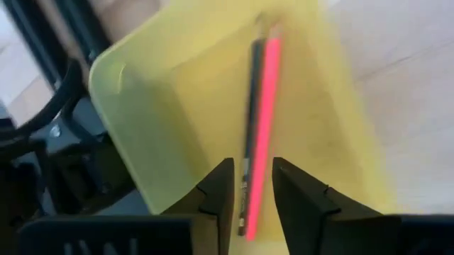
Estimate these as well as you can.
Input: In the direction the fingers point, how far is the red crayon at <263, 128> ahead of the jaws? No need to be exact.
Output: 0.07 meters
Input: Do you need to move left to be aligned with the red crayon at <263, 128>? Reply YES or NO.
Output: NO
